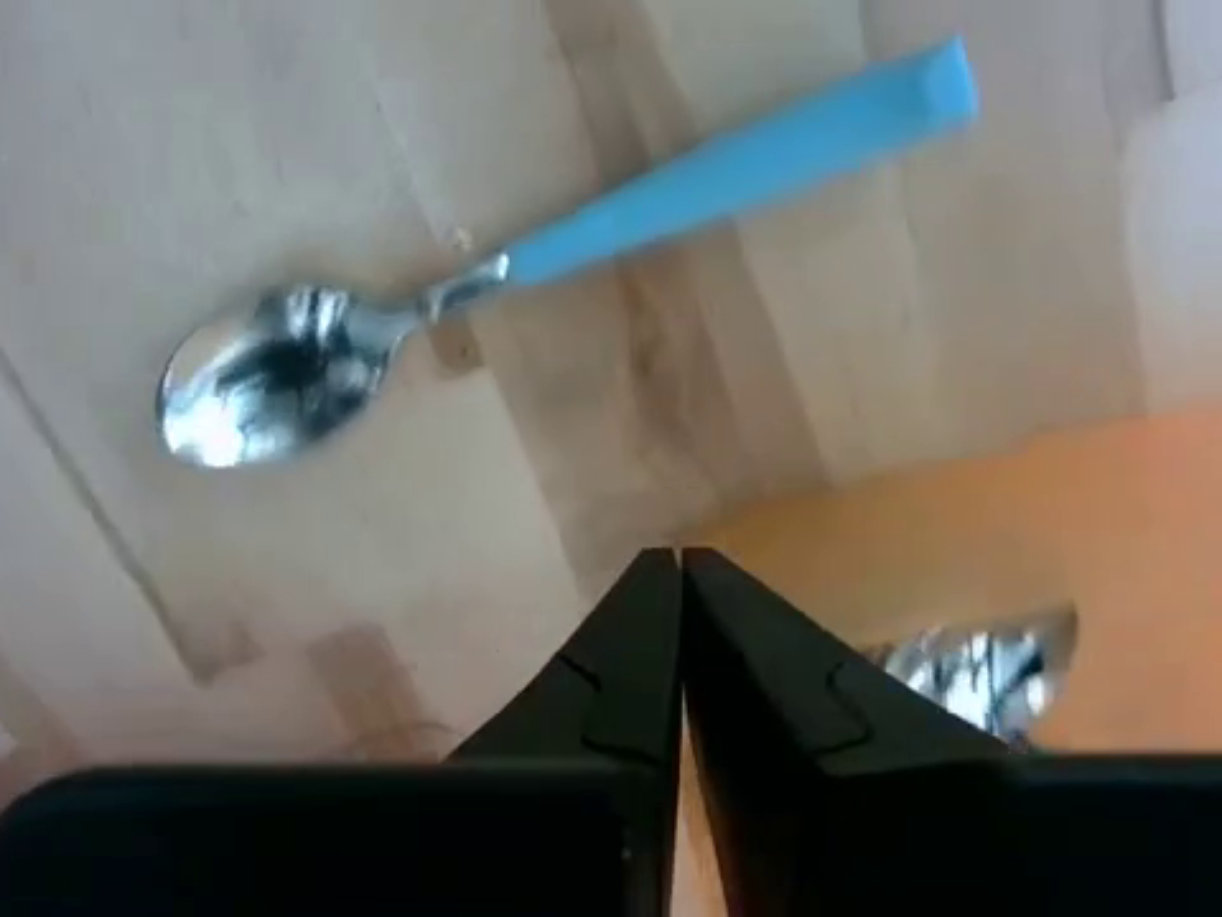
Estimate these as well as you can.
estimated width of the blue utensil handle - 14 mm
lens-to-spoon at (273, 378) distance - 159 mm
